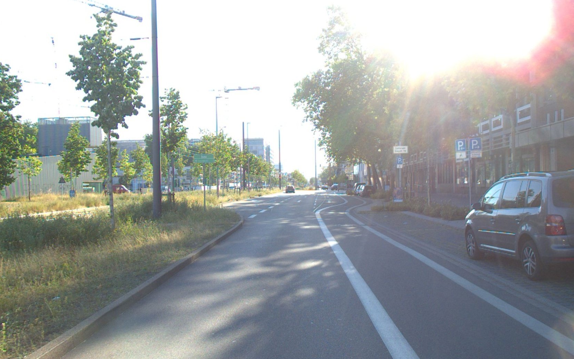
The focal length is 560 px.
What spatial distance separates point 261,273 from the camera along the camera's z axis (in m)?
9.98

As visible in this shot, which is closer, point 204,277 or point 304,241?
point 204,277

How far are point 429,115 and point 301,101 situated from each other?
24.7 m

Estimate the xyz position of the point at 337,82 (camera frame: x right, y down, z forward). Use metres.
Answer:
(4.35, -7.86, 47.76)

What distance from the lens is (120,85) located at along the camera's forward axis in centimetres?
1488

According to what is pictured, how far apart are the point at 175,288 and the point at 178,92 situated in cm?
1929

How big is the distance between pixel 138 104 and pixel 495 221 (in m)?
9.87

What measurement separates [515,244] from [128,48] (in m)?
11.6

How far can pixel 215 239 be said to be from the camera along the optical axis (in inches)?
596

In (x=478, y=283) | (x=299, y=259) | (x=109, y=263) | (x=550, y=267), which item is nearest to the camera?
(x=550, y=267)

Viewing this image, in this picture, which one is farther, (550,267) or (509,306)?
(550,267)

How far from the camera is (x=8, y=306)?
6.63 metres

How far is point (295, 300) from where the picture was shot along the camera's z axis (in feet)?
25.0

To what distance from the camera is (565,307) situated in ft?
23.2

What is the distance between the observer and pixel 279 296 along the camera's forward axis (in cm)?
795

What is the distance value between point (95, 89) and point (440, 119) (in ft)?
58.5

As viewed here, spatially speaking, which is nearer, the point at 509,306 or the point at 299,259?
the point at 509,306

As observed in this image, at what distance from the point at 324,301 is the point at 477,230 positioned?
5.05m

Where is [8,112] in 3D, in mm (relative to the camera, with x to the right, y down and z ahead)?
(-30681, -7005, 62397)

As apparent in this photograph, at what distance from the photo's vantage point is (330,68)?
53071mm

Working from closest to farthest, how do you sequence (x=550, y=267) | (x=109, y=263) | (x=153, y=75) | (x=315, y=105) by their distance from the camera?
(x=550, y=267)
(x=109, y=263)
(x=153, y=75)
(x=315, y=105)

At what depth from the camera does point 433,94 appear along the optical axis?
27143 millimetres

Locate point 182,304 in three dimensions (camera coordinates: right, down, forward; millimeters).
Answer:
(-1367, 1563, 7342)
